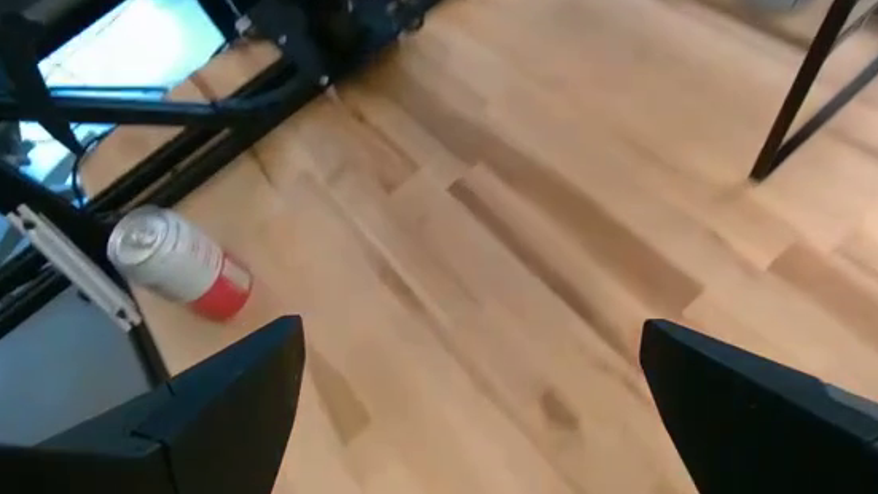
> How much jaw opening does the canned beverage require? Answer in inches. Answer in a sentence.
To grasp the canned beverage, the gripper must open about 2.4 inches.
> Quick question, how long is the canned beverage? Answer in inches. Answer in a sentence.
The real-world length of the canned beverage comes to approximately 5.0 inches.
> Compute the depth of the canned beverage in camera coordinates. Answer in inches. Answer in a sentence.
The distance between the lens and the canned beverage is 15.9 inches.
